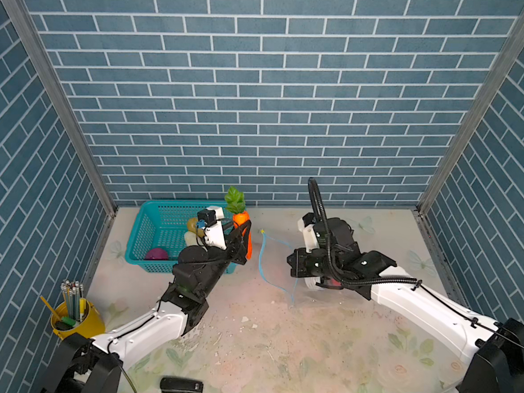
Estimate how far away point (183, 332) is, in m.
0.627
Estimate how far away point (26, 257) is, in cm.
80.3
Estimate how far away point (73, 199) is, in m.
1.026
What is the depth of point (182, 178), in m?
1.162
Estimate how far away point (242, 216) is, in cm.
75.5
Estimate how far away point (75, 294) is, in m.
0.814
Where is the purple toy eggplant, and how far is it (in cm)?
(156, 254), 102.4 cm
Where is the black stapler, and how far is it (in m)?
(171, 386), 0.794 m
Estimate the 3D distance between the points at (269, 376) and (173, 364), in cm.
25.5
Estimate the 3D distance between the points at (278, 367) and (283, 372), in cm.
2.0
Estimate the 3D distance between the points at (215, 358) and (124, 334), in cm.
42.4
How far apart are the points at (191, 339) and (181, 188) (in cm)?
55.5
